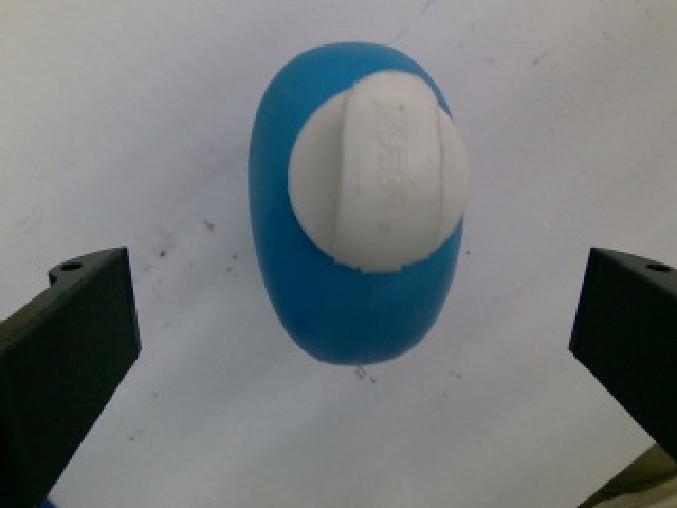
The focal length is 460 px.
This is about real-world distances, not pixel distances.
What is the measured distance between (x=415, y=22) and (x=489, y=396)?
0.733 ft

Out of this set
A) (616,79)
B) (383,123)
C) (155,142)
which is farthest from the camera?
(616,79)

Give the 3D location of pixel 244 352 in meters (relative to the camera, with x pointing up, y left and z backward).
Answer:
(-0.058, 0.055, -0.266)

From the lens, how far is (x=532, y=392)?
286 mm

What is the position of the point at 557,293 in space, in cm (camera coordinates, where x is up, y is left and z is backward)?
(-2.3, -13.1, -28.2)

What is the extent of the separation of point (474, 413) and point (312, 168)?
9.78 inches

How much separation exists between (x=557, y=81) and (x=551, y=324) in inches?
5.63

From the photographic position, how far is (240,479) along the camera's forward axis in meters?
0.275

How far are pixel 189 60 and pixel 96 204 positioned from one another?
0.095 m

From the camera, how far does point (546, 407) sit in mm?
288

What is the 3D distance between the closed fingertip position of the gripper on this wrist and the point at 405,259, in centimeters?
2.9

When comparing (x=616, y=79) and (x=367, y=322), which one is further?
(x=616, y=79)

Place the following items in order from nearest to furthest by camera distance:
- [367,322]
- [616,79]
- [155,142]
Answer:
1. [367,322]
2. [155,142]
3. [616,79]

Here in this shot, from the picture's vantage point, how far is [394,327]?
0.113 metres

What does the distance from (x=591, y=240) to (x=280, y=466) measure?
0.231 m

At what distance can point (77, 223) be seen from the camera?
25.0 cm

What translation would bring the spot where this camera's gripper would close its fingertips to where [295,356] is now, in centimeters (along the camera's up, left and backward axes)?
(-5.8, 2.9, -15.7)

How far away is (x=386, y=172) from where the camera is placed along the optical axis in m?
0.074

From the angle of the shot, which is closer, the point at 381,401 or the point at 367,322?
the point at 367,322

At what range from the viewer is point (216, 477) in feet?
0.898

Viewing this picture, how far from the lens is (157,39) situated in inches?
9.63

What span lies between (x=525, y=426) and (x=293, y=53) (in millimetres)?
260

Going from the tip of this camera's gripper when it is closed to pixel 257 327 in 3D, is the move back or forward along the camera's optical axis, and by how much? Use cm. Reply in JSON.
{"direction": "forward", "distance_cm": 15.3}

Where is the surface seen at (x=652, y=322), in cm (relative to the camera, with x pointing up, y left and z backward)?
(-1.2, -5.4, -8.2)

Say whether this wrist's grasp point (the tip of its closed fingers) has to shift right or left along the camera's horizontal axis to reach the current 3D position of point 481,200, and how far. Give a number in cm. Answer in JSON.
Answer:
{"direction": "right", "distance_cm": 7.9}

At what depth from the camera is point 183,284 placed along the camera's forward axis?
259 mm

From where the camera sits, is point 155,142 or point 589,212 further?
point 589,212
